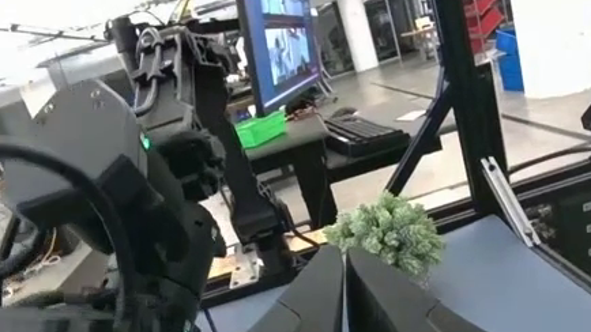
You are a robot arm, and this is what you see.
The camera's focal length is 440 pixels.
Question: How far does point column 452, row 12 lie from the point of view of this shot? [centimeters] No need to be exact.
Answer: Point column 452, row 12 sits about 64 cm away.

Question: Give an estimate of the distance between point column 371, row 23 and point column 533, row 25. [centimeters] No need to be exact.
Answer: roughly 165 cm

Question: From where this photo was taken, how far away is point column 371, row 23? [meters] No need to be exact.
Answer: Its depth is about 4.87 m.

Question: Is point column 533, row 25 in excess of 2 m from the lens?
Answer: Yep

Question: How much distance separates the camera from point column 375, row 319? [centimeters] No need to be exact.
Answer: 7 cm or so.

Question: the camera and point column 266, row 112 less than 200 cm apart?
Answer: Yep

